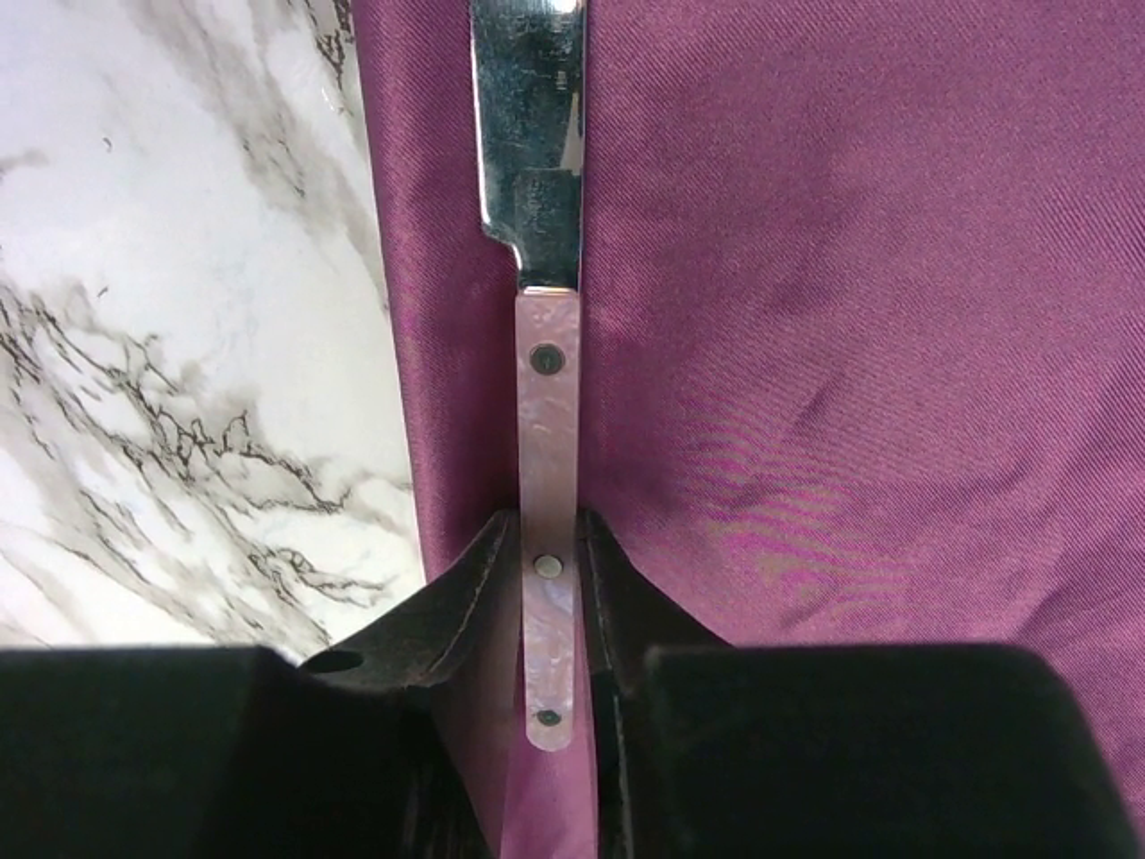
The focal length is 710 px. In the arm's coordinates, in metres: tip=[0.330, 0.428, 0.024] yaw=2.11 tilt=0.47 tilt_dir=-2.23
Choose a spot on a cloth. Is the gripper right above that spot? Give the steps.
Cloth: pixel (865, 213)
Going straight down, the gripper lands at: (548, 526)
Offset right in the picture: about 0.054 m
Offset up in the picture: about 0.065 m
Picture right, in the arm's axes = (cos(yaw), sin(yaw)) = (cos(2.11), sin(2.11)) = (-0.513, 0.858)
Picture up, in the arm's axes = (-sin(yaw), cos(yaw)) = (-0.858, -0.513)
Move = offset right * picture right + offset up * picture up = 0.054 * (-0.513, 0.858) + 0.065 * (-0.858, -0.513) = (-0.083, 0.013) m
New position = tip + move = (0.330, 0.428) + (-0.083, 0.013) = (0.247, 0.441) m
Length of the move = sqrt((-0.083)^2 + 0.013^2) = 0.084 m
Lined up (within 0.02 m)? 0.084 >= 0.02, so no
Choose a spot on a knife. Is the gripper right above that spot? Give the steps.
Knife: pixel (526, 43)
Going straight down, the gripper lands at: (548, 526)
Offset right in the picture: about 0.000 m
Offset up in the picture: about 0.090 m
Picture right, in the arm's axes = (cos(yaw), sin(yaw)) = (cos(2.11), sin(2.11)) = (-0.513, 0.858)
Picture up, in the arm's axes = (-sin(yaw), cos(yaw)) = (-0.858, -0.513)
Move = offset right * picture right + offset up * picture up = 0.000 * (-0.513, 0.858) + 0.090 * (-0.858, -0.513) = (-0.077, -0.046) m
New position = tip + move = (0.330, 0.428) + (-0.077, -0.046) = (0.253, 0.382) m
Length of the move = sqrt((-0.077)^2 + (-0.046)^2) = 0.090 m
Lined up (within 0.02 m)? 0.090 >= 0.02, so no
